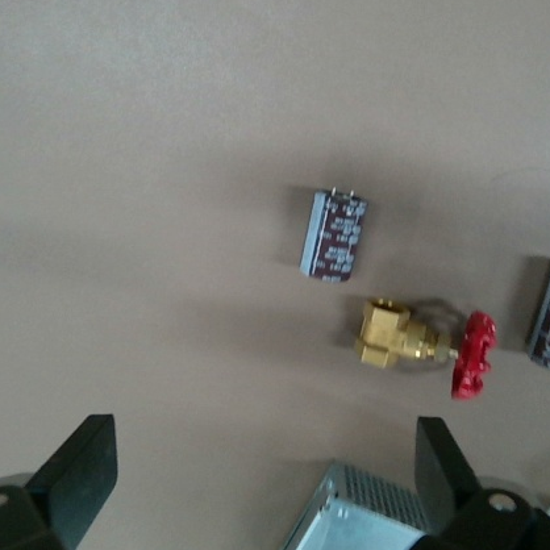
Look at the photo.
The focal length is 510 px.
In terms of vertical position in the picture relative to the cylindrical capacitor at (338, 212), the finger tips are further down.
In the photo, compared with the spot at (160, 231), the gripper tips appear lower.
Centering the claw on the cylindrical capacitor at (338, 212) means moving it 1.3 inches right and 2.9 inches up.
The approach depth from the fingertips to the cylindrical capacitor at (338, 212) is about 4.5 inches.
